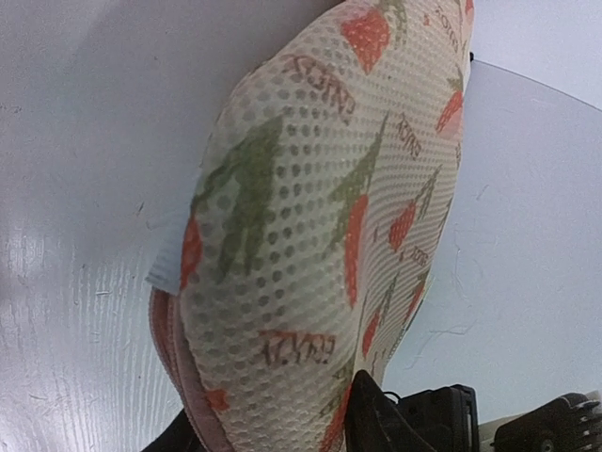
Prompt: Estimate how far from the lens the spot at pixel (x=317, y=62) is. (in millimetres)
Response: It's 76 mm away.

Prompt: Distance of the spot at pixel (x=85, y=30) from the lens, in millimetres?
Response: Depth: 60 mm.

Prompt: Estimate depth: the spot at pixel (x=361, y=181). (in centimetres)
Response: The camera is 9.2 cm from the spot at pixel (x=361, y=181).

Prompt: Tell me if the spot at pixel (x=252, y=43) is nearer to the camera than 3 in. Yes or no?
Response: no

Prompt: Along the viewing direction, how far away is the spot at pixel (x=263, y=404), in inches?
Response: About 2.7 in.

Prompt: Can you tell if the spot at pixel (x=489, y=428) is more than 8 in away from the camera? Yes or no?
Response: no

